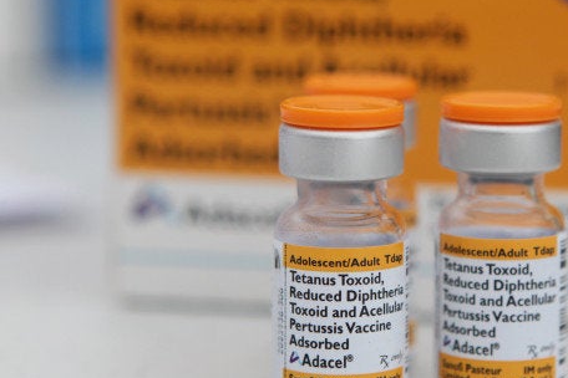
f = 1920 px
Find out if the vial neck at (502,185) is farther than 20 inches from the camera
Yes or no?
No.
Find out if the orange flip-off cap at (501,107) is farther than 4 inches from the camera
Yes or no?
Yes.
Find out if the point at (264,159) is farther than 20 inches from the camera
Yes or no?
No.
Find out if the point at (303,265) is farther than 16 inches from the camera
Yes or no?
No.
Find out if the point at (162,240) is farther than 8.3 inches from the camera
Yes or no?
Yes.
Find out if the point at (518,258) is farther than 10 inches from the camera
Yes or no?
No.
